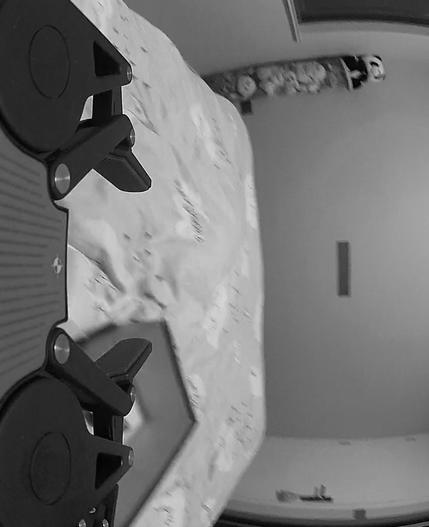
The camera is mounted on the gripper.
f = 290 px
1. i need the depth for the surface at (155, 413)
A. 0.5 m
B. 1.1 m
A. 0.5 m
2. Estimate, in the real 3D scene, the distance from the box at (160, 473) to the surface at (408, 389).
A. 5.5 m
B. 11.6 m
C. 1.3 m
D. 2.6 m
D. 2.6 m
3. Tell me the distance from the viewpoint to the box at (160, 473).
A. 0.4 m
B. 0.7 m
A. 0.4 m
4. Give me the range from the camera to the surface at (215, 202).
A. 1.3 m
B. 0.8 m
B. 0.8 m
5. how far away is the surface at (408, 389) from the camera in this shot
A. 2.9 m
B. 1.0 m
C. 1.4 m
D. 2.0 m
D. 2.0 m
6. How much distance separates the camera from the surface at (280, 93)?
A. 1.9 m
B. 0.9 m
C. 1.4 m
A. 1.9 m
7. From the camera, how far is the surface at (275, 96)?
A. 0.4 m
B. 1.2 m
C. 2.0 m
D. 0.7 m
C. 2.0 m
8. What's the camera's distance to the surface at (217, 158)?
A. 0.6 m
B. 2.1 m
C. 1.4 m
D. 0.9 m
D. 0.9 m
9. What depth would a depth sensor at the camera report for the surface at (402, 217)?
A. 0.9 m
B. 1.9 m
B. 1.9 m
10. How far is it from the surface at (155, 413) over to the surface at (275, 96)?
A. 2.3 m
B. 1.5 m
A. 2.3 m
